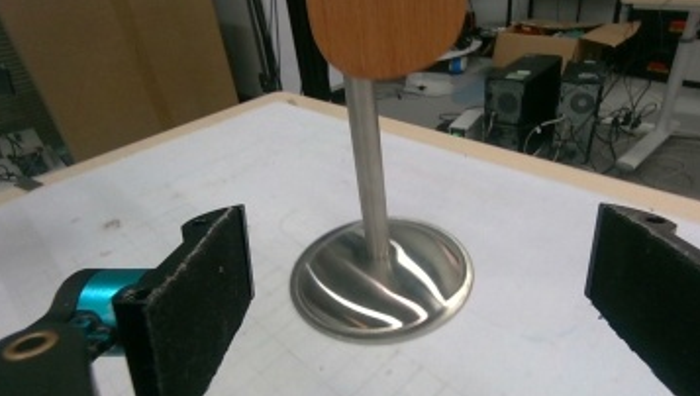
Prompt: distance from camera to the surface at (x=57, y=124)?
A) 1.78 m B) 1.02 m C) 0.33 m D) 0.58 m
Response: A

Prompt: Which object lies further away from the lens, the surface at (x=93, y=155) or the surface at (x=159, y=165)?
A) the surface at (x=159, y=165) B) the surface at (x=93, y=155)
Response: B

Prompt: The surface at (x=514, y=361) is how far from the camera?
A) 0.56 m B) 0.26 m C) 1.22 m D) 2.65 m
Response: B

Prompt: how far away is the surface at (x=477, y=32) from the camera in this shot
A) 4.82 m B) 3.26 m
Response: B

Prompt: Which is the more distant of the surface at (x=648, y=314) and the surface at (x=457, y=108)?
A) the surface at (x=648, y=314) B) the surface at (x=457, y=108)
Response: B

